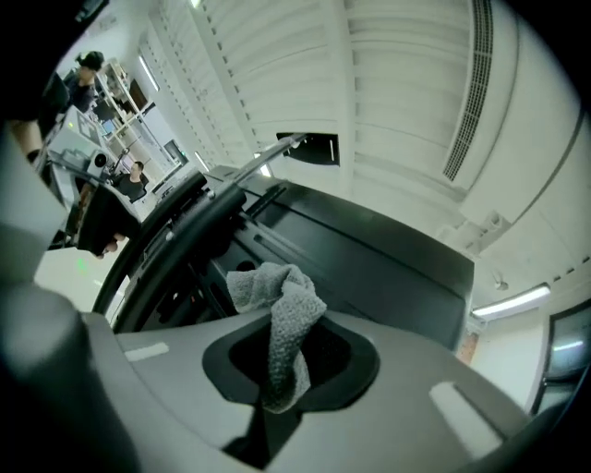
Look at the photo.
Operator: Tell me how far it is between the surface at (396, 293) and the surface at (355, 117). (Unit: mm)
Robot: The distance is about 1539 mm.
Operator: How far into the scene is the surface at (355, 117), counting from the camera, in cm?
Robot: Maybe 104.3 cm.
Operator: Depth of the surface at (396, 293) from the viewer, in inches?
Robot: Estimated at 7.4 in.
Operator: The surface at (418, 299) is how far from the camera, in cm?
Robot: Somewhere near 17.2 cm.
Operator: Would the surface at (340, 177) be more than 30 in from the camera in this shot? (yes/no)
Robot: Yes.
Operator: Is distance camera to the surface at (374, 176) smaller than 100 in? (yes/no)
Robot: Yes.
